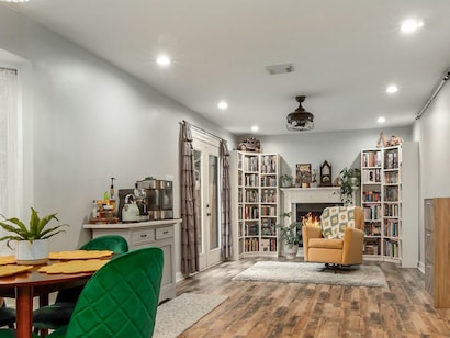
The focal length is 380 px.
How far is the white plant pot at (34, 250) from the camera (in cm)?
186.6
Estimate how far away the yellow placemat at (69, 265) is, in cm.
171.8
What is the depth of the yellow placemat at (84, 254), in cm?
208.8
